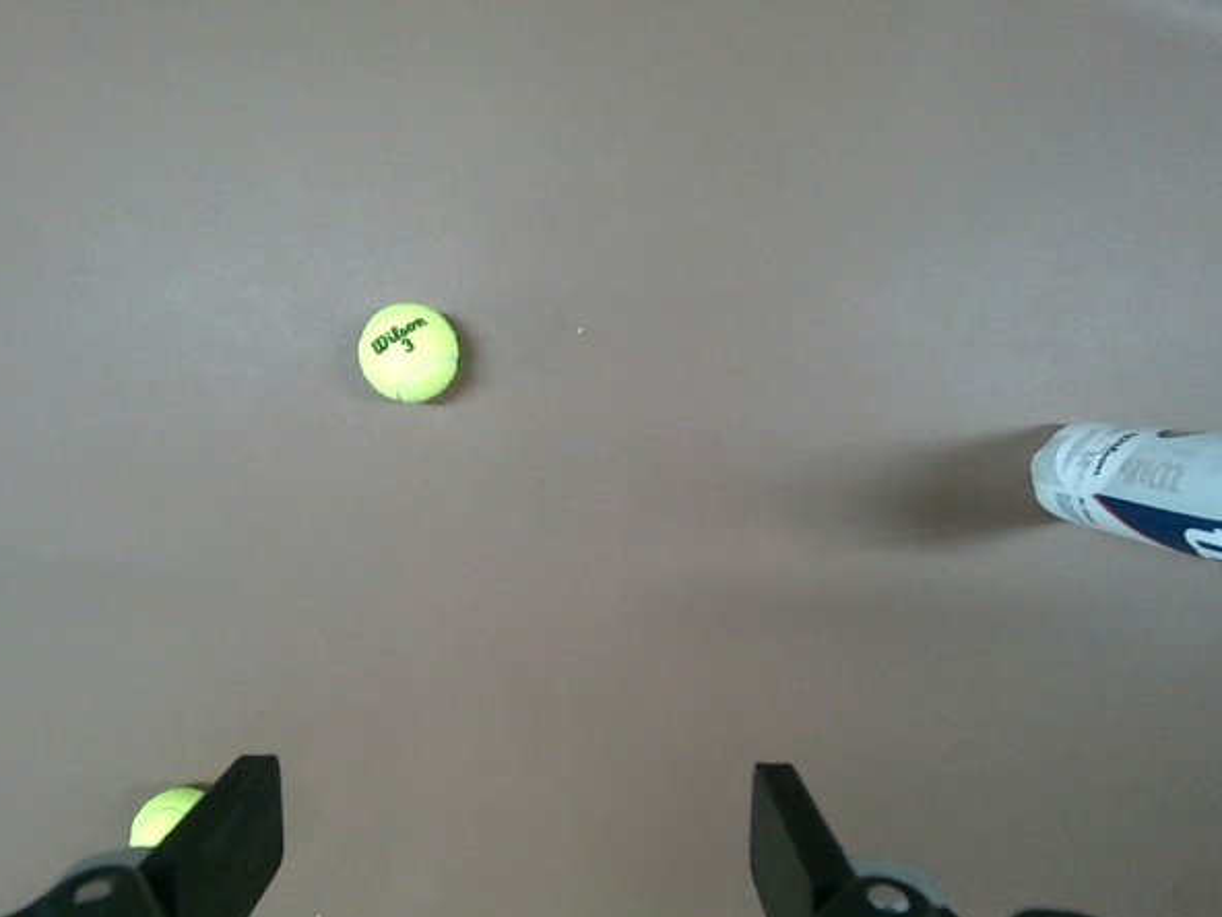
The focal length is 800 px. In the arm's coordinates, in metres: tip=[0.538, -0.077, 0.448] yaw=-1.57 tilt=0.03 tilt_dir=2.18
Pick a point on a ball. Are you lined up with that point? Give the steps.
Ball: at (407, 341)
Where the gripper would land: (572, 521)
Gap right in the picture ≈ -0.108 m
Gap up in the picture ≈ 0.132 m
Picture right, in the arm's axes = (cos(yaw), sin(yaw)) = (cos(-1.57), sin(-1.57)) = (0.001, -1.000)
Picture up, in the arm's axes = (-sin(yaw), cos(yaw)) = (1.000, 0.001)
Move = gap right × picture right + gap up × picture up = -0.108 × (0.001, -1.000) + 0.132 × (1.000, 0.001) = (0.132, 0.108) m
Goal = tip + move = (0.538, -0.077) + (0.132, 0.108) = (0.670, 0.031) m
Distance to move = √(0.132² + 0.108²) = 0.171 m
Lined up (within 0.02 m)? 0.171 ≥ 0.02, so no
